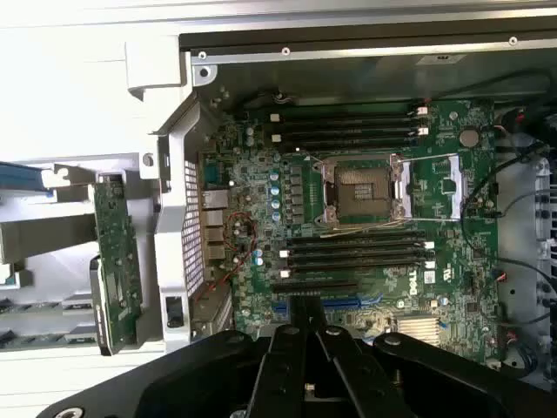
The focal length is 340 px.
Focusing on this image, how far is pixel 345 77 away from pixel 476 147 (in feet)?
0.623

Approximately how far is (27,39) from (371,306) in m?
0.469

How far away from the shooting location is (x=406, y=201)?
0.353 m

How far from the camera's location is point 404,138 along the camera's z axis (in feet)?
1.163

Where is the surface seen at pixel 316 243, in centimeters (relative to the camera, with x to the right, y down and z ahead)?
(4.0, 3.2, 36.0)

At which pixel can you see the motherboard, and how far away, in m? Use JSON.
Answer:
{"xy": [365, 219], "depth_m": 0.361}

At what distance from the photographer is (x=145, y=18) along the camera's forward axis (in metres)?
0.365

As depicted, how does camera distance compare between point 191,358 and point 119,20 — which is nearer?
point 191,358

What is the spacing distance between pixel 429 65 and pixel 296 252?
20.7 cm

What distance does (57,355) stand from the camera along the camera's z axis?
1.240 feet

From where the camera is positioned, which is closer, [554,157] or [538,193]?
[554,157]

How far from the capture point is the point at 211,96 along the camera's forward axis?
10.31 inches

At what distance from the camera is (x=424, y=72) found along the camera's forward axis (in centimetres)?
26.8

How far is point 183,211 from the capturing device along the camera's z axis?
0.220 meters

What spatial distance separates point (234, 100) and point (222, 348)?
258mm

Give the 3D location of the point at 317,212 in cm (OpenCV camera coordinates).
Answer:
(4.1, -0.1, 36.0)

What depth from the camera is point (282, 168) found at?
0.358 metres

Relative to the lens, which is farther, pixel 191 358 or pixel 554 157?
pixel 554 157

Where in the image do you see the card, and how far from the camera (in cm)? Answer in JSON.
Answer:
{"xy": [117, 262], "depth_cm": 31.3}
